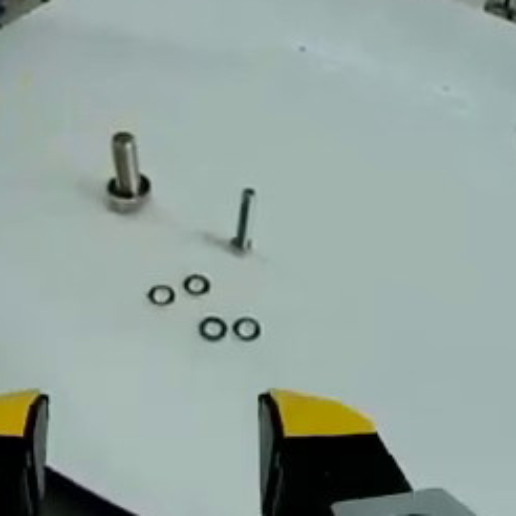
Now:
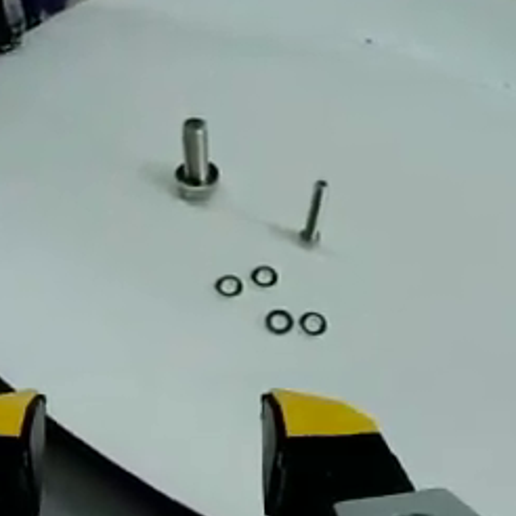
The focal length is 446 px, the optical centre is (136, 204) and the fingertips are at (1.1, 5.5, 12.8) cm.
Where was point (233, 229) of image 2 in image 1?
[165, 239]
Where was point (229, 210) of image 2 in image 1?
[161, 221]
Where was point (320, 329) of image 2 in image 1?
[254, 334]
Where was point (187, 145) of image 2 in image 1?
[117, 159]
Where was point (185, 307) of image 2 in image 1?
[118, 318]
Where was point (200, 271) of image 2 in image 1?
[132, 282]
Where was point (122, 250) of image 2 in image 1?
[56, 264]
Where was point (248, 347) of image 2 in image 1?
[183, 354]
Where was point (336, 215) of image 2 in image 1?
[268, 222]
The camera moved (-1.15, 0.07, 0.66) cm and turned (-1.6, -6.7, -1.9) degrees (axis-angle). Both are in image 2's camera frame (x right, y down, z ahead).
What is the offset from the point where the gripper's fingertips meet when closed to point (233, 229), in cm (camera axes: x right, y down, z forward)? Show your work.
Match in image 1: (165, 239)
Lens distortion: too large to triangulate
Depth by eye ≈ 34.0 cm
Right of the camera = (x − centre x) × depth / focal length = (233 − 136) × 34.0 / 446 = 7.4 cm
Down from the camera = (y − centre y) × depth / focal length = (229 − 204) × 34.0 / 446 = 1.9 cm
From the fingertips = (right, down, depth) − fingertips = (7.4, 1.9, 34.0) − (1.1, 5.5, 12.8) = (6.3, -3.6, 21.2) cm
Between the fingers? no
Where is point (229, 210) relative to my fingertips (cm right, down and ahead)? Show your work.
Match in image 1: (161, 221)
Lens distortion: too large to triangulate
Depth by eye ≈ 35.4 cm
Right of the camera = (x − centre x) × depth / focal length = (229 − 136) × 35.4 / 446 = 7.4 cm
Down from the camera = (y − centre y) × depth / focal length = (210 − 204) × 35.4 / 446 = 0.5 cm
From the fingertips = (right, down, depth) − fingertips = (7.4, 0.5, 35.4) − (1.1, 5.5, 12.8) = (6.3, -5.0, 22.6) cm
Between the fingers? no
